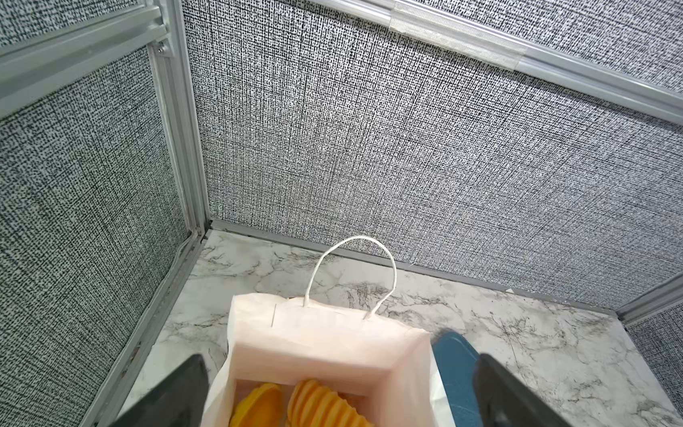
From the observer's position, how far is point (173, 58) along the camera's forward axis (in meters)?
0.39

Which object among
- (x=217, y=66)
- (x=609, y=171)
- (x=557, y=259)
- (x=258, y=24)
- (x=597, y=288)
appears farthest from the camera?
(x=597, y=288)

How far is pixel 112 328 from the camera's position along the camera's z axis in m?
0.43

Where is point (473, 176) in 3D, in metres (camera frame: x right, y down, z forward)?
(0.262, -0.068, 0.545)

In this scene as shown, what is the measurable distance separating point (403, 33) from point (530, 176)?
373mm

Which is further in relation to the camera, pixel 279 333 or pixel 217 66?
pixel 217 66

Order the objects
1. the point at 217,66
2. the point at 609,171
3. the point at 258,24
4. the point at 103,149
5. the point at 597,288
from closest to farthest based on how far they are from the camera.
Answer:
1. the point at 103,149
2. the point at 258,24
3. the point at 217,66
4. the point at 609,171
5. the point at 597,288

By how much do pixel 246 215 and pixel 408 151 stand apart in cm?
39.0

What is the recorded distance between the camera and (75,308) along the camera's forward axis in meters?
0.35

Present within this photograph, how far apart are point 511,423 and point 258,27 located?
48.1cm

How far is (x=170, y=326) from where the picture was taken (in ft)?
1.50

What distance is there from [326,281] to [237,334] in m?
0.30

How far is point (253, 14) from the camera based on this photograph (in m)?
0.39

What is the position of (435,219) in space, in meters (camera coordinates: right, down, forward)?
(0.212, 0.014, 0.616)

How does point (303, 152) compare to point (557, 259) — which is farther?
point (557, 259)

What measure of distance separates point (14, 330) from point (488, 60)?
63.6cm

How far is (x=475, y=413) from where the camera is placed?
49.6 centimetres

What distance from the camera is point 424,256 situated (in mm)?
689

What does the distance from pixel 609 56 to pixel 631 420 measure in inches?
26.28

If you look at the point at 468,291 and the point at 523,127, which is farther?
the point at 468,291

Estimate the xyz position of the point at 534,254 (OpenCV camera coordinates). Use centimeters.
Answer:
(46.6, 9.3, 66.8)

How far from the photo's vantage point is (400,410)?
1.062 ft

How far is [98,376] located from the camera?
41.4cm
